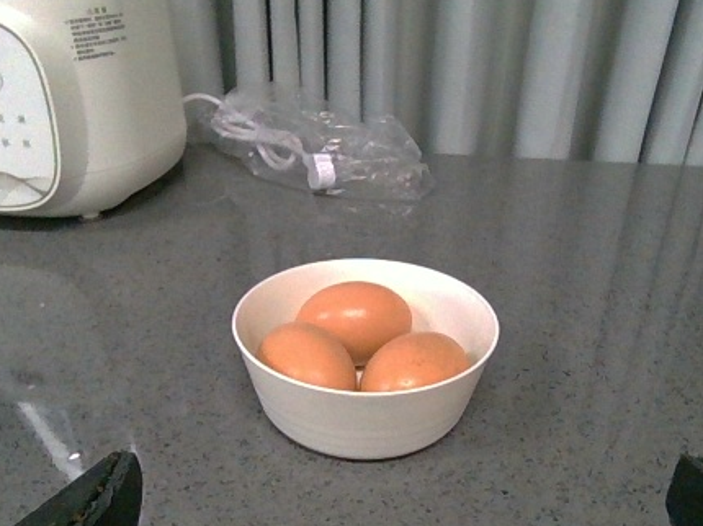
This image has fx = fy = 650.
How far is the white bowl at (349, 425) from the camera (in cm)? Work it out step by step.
True size ~ 10.3 cm
Opposite edges: (244, 359), (486, 359)
Size in pixels = 486 - 244 = 242 px
Depth = focal length * true size / size in pixels = 650 * 10.3 / 242 = 27.7 cm
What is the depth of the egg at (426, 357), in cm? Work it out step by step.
True size ~ 4.3 cm
Opposite edges: (365, 370), (463, 350)
Size in pixels = sqrt((463 - 365)**2 + (370 - 350)**2) = 100 px
Depth = focal length * true size / size in pixels = 650 * 4.3 / 100 = 27.9 cm
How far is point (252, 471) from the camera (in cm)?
27.2
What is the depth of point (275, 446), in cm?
28.5
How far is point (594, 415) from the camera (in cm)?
30.7
